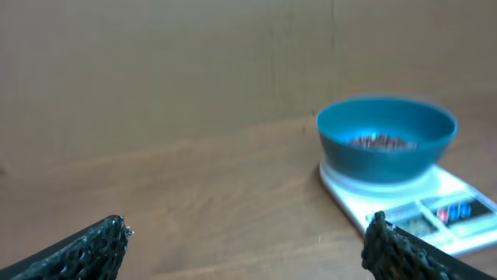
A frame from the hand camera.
- What is the lateral distance, with direction, from the gripper tips to the white scale at (432,205)?
- 21.8 centimeters right.
- is the blue bowl at (418,121) left of the jaws
- No.
- How far forward of the tool tip is the white scale at (432,205), along the tool axis?
- Roughly 16.4 centimeters.
